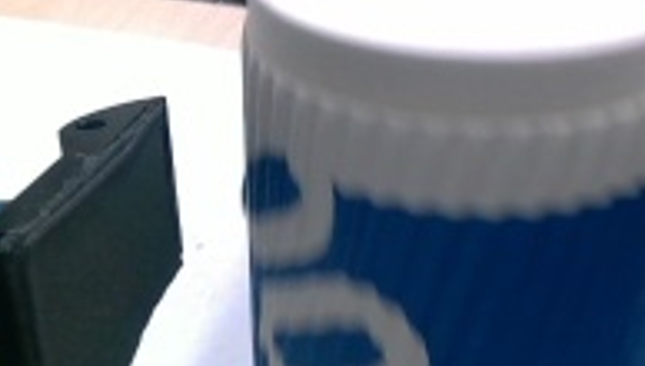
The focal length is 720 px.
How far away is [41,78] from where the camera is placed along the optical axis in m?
0.466

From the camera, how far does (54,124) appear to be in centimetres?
42.3

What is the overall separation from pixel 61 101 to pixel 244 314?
206 mm

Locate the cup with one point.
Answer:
(470, 281)

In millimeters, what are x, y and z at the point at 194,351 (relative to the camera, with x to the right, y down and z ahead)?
(-50, 66, 300)

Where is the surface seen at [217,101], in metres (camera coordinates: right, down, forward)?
(-0.064, -0.051, 0.455)

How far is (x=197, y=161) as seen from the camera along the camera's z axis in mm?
402

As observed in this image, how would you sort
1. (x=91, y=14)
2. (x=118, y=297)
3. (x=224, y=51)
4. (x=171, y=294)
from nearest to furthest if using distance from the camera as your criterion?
(x=118, y=297), (x=171, y=294), (x=224, y=51), (x=91, y=14)

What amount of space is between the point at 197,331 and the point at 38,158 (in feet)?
0.499

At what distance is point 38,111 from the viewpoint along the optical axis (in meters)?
0.435

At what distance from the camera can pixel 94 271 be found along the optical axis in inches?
3.23

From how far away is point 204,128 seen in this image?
1.406ft

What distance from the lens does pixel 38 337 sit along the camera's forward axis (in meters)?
0.073

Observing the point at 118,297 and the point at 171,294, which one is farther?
the point at 171,294

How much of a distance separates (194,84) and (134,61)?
5.0 cm

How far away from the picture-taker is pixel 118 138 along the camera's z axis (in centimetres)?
9.2
